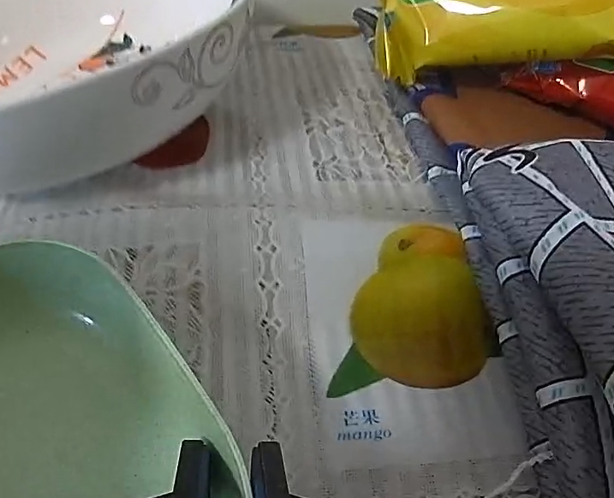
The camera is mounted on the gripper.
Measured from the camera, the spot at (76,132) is 17 centimetres away.
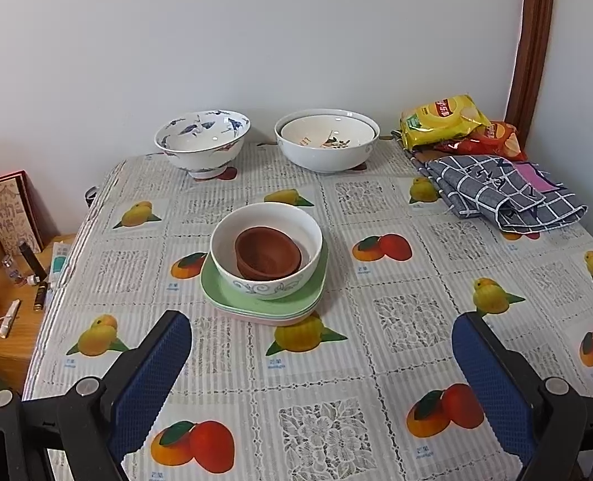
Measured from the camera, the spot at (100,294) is 41 centimetres away.
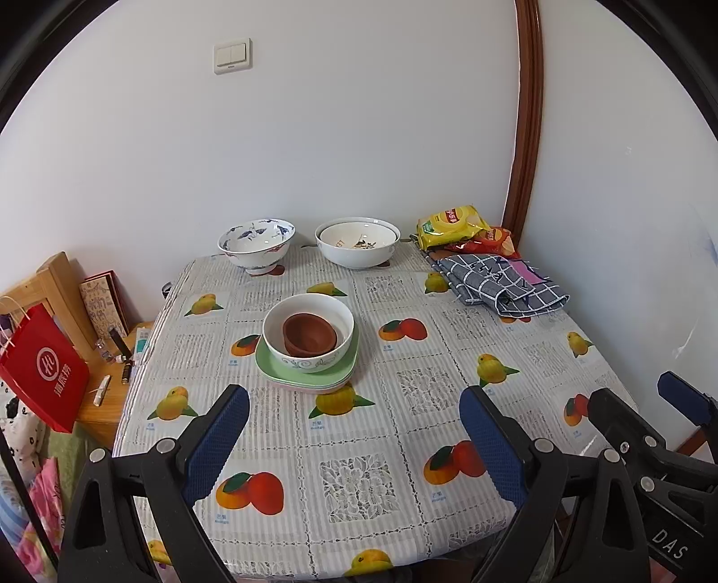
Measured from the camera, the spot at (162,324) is 46 centimetres away.
